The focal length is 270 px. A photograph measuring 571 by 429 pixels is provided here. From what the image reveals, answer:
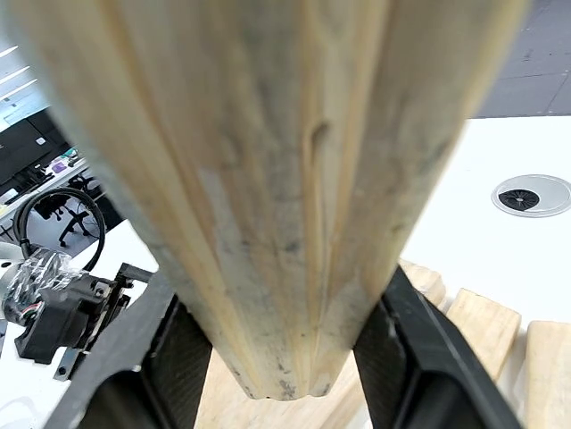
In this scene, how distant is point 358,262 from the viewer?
2.15 inches

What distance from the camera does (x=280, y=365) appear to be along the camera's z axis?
8.1 cm

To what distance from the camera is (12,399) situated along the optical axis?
0.359 m

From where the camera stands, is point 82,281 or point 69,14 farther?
point 82,281

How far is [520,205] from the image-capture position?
24.9 cm

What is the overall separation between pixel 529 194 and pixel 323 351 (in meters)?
0.289

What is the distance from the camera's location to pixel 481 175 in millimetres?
295

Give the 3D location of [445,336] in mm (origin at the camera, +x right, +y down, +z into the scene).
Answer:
(34, 22, 56)

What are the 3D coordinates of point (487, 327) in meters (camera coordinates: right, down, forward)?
(0.130, 0.061, 0.172)

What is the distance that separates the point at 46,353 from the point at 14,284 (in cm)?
7.0

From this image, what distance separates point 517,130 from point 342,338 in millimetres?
387

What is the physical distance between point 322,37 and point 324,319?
0.180ft

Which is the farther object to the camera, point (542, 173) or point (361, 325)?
point (542, 173)

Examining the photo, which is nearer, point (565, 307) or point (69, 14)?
point (69, 14)

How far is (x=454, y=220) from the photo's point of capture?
26.8 cm

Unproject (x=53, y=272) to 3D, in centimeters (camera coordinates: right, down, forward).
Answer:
(-19.8, 3.5, 23.4)

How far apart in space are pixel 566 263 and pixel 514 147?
165 mm

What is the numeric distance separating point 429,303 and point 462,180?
301 millimetres

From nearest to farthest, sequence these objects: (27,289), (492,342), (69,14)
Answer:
(69,14) → (492,342) → (27,289)

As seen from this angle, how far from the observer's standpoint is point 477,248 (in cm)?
23.6

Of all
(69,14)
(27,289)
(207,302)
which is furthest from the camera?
(27,289)

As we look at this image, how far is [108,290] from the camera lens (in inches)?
9.79

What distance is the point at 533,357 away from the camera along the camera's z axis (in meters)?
0.152
